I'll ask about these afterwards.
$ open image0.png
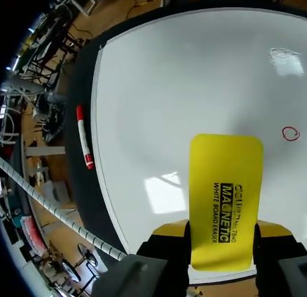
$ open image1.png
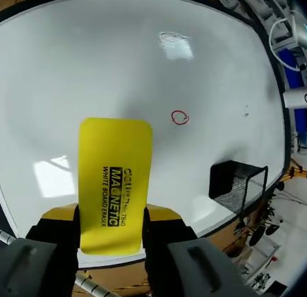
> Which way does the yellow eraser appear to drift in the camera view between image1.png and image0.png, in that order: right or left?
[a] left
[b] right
b
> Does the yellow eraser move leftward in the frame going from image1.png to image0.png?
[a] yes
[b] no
b
